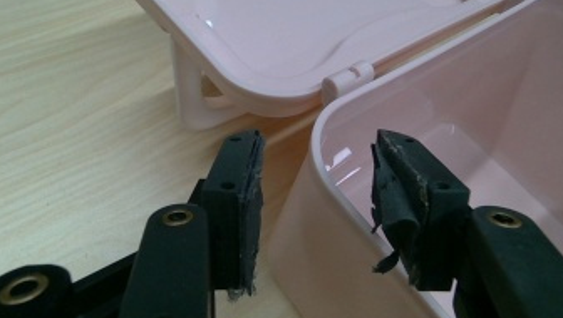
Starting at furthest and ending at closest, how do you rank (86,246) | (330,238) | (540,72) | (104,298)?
(540,72)
(86,246)
(330,238)
(104,298)

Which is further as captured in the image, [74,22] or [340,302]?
[74,22]

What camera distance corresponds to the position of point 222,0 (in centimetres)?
20.2

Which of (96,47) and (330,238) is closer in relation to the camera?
(330,238)

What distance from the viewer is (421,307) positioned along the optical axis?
8.9 cm

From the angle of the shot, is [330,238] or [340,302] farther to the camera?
[340,302]

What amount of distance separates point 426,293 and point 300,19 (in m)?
0.163

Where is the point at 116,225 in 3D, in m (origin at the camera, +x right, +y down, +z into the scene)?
(-0.097, 0.039, 0.217)

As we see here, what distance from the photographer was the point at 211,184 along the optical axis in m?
0.078

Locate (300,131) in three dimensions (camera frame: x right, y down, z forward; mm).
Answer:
(15, -21, 278)

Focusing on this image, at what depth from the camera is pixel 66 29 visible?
283 millimetres

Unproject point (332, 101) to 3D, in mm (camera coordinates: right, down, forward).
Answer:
(19, -22, 137)

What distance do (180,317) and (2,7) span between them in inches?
13.37

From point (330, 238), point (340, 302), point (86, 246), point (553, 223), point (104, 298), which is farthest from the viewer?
point (553, 223)

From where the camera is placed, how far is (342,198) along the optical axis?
107 millimetres

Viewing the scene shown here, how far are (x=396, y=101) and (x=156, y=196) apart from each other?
154mm

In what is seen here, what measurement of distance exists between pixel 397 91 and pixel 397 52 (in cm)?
1.9

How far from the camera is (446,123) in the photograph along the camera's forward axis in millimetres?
301

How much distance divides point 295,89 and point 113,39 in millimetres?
213

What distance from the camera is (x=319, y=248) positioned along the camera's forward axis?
0.467ft

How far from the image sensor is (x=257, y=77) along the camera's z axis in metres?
0.152

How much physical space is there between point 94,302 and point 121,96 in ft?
0.734

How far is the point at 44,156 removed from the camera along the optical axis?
9.02 inches
